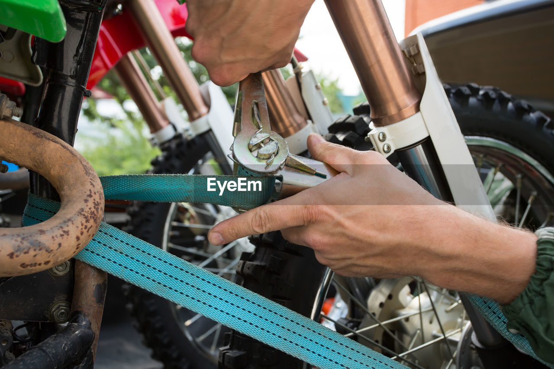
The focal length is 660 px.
Work out how far the copper fork tube near (140, 93) is from the camera's viewpoint. Use centimetres. Reply in plain English.
Answer: 145.2 cm or so.
What does the copper fork tube near (140, 93) measure across in centimetres? Reply in plain English.
Answer: The copper fork tube near (140, 93): about 4.6 cm.
If you measured from the camera, would the white plastic trim near (449, 138) or the metal ratchet mechanism near (269, 144) be closer? Reply in plain English.
Answer: It looks like the metal ratchet mechanism is nearer.
How far off is the copper fork tube near (140, 93) from the metal ratchet mechanism near (269, 144) in centimetres? Reply in plain English.
Answer: Around 89.5 cm, point to point.
